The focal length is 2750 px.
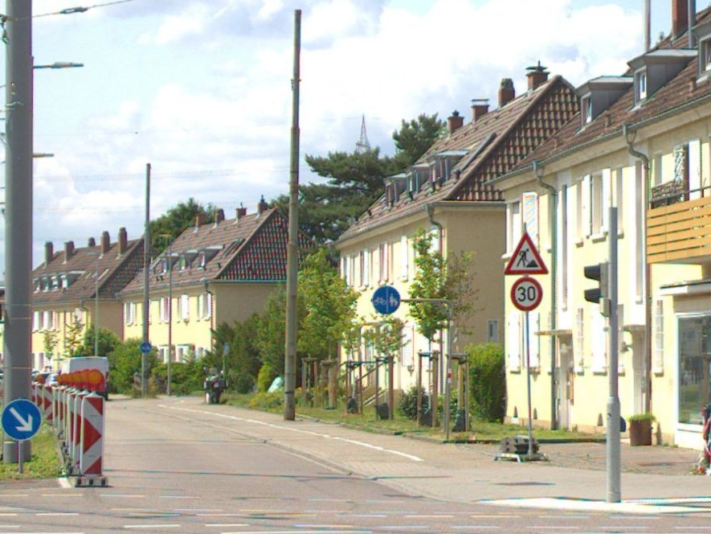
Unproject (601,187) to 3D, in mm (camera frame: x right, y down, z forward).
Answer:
(5591, -1779, 62442)

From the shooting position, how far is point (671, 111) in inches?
2267

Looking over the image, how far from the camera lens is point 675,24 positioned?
6734cm

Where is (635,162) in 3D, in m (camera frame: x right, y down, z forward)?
(5.99, -2.23, 58.66)

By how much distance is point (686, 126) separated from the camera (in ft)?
174

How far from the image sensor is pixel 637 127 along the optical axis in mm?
60477

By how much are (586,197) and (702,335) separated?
1220 centimetres

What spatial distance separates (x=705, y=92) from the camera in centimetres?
5498

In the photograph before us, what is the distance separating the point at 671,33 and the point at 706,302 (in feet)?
53.6

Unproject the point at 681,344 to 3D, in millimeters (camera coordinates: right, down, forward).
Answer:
(6460, 1525, 54351)

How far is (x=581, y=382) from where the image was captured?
6437cm

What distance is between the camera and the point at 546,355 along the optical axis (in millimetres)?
69800

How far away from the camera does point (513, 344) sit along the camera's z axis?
2847 inches

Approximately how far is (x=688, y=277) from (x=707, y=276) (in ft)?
5.18

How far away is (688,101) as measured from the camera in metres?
56.4
